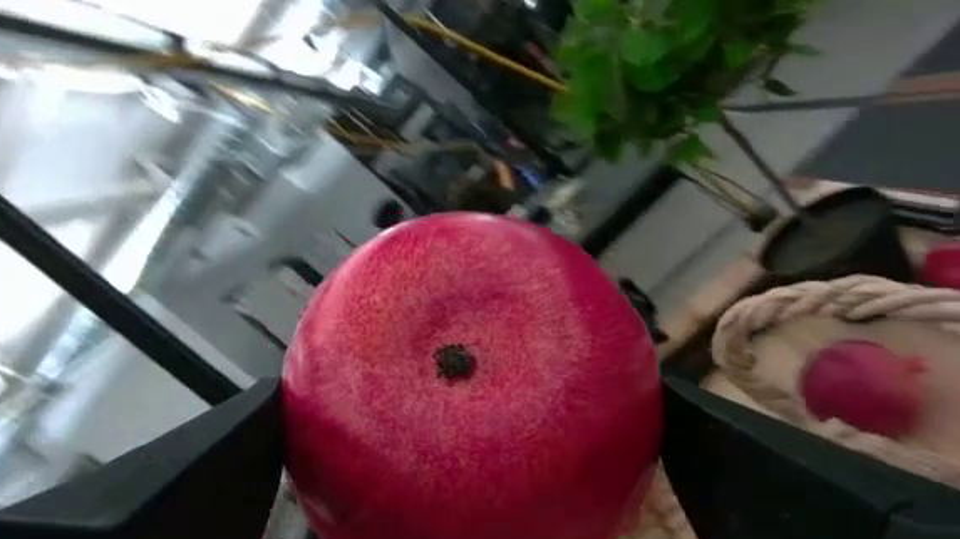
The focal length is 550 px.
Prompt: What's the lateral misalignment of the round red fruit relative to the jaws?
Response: left: 3 mm

